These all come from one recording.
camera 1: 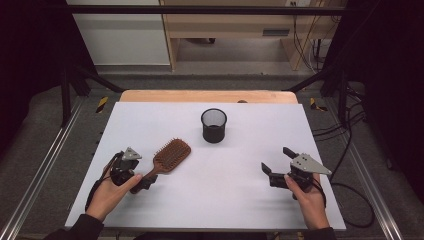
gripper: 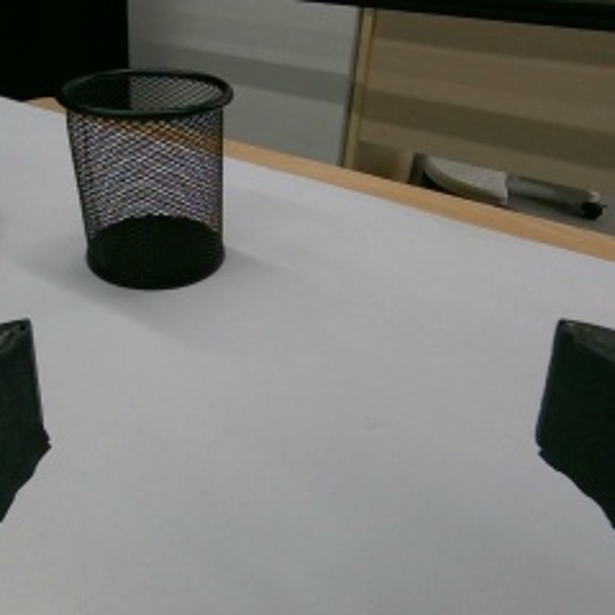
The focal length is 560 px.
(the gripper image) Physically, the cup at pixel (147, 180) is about 13 centimeters in length.
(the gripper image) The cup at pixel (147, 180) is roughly 8 centimeters across.
